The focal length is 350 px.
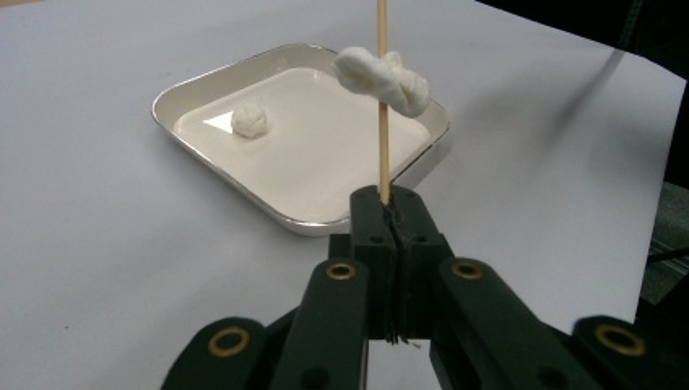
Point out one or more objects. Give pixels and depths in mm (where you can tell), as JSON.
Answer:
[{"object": "thin wooden skewer", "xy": [382, 122]}, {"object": "white square tray", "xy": [202, 86], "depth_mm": 237}]

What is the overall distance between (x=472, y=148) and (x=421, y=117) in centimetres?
4.2

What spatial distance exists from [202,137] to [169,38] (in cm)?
14.8

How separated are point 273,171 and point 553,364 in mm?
178

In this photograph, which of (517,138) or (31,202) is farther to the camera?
(517,138)

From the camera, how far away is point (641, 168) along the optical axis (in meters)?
0.259

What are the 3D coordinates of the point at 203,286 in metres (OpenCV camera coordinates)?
(-0.062, 0.040, 0.155)

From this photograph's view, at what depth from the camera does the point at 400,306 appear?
8.0 centimetres

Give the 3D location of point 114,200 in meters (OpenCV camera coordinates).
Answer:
(-0.119, 0.003, 0.181)

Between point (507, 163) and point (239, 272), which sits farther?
point (507, 163)

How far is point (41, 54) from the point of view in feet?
0.865

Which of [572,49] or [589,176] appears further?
[572,49]

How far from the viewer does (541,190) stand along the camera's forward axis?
228 mm

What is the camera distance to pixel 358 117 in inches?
10.02

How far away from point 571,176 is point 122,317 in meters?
0.274

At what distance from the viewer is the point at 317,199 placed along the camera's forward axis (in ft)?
0.645

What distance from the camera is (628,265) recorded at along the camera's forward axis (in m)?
0.193

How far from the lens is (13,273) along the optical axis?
148 mm
